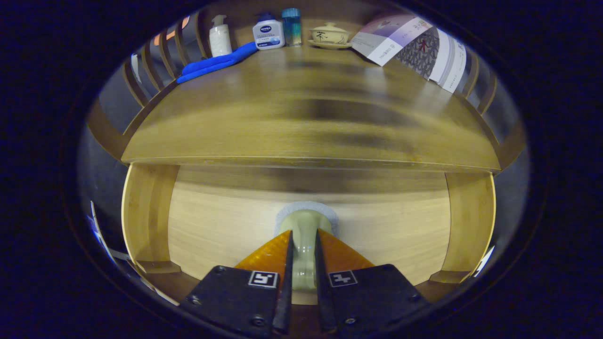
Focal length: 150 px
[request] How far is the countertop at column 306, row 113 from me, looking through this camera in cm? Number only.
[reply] 9.7
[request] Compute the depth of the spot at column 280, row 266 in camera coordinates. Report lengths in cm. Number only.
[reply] 7.3
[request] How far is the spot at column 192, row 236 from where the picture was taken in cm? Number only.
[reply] 14.0
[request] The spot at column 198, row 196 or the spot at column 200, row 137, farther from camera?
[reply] spot at column 198, row 196
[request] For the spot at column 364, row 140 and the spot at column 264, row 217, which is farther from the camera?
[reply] spot at column 264, row 217
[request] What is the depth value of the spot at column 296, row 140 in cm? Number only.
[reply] 8.6
